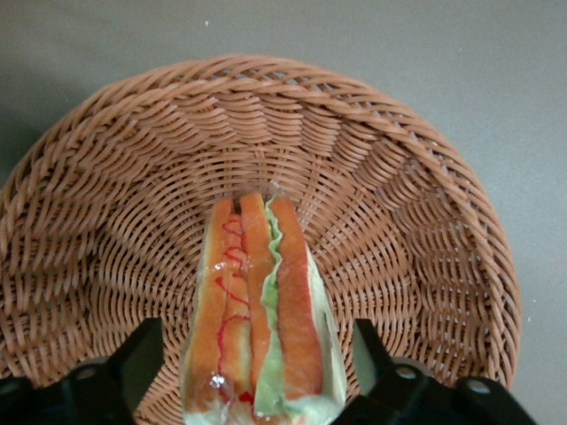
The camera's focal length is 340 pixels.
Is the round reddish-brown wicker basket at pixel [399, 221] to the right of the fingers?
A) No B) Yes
B) Yes
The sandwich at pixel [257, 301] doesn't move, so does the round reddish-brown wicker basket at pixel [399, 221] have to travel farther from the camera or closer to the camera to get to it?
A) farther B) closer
B) closer
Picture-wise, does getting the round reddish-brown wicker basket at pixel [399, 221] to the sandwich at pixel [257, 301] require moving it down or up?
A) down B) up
A) down
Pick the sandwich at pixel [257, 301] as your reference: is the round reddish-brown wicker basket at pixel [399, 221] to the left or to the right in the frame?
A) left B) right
B) right
